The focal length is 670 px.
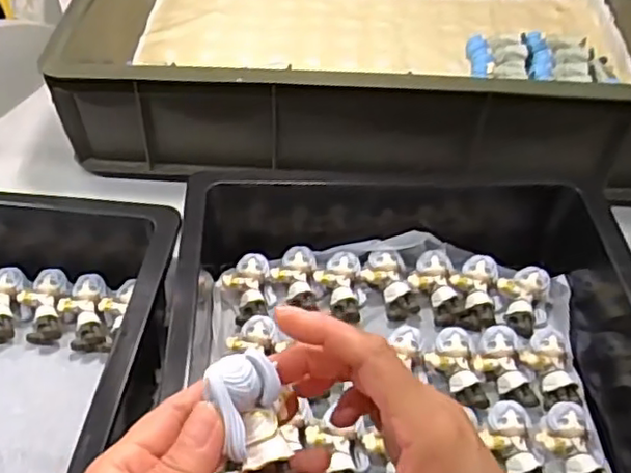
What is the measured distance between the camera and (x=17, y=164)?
649 millimetres

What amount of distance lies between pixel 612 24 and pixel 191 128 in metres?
0.489

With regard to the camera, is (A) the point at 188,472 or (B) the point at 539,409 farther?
(B) the point at 539,409

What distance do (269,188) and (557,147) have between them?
0.252 meters

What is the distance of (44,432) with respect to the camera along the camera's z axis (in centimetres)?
44.1

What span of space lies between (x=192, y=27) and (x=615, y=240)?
0.543 metres

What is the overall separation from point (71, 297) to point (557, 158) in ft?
1.420

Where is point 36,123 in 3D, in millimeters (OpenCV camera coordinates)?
(-293, -118, 680)

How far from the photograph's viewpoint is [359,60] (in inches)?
31.10

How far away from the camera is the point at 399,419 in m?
0.267

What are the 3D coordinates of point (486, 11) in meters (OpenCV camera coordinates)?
(0.201, -0.270, 0.856)

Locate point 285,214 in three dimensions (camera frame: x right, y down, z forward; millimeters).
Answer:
(-28, -19, 590)

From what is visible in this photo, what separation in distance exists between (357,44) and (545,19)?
0.227 meters

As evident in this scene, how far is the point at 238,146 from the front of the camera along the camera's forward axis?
2.049ft

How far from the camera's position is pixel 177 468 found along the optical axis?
0.237 metres

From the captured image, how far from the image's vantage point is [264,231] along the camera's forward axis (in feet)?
1.881

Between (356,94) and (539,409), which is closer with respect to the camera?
(539,409)

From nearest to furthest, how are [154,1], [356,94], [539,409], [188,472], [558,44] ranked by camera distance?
[188,472] → [539,409] → [356,94] → [558,44] → [154,1]

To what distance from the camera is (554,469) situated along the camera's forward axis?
0.452 metres

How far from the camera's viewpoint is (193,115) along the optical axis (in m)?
0.611

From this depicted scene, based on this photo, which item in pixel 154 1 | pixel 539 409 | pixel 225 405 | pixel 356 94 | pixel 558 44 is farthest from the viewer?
pixel 154 1

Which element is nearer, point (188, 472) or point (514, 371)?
point (188, 472)

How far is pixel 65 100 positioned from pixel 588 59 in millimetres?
537
